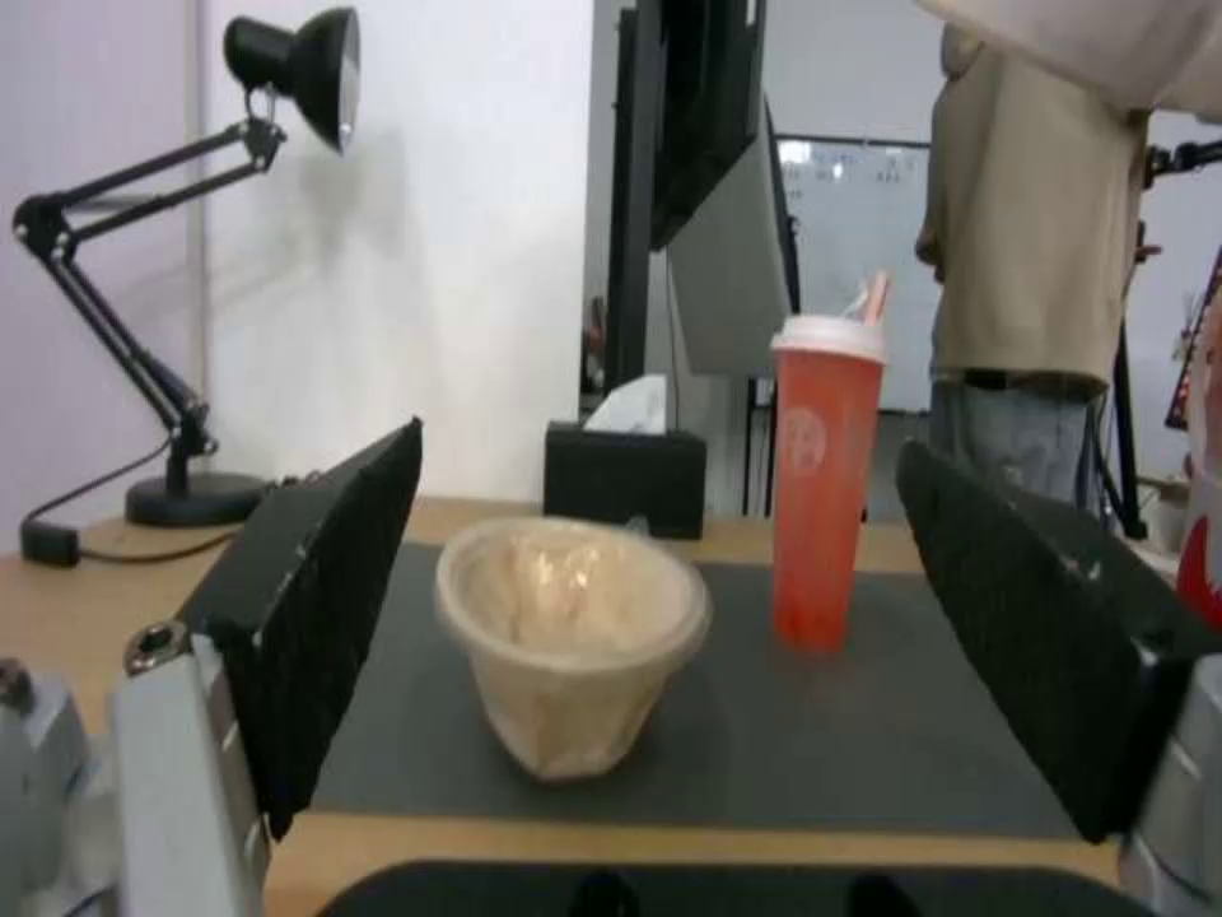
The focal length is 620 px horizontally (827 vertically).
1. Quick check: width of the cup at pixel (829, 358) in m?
0.065 metres
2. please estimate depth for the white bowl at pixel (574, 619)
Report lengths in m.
0.418 metres
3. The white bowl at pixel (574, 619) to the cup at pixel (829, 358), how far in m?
0.227 metres
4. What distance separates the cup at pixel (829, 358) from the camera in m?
0.437 metres
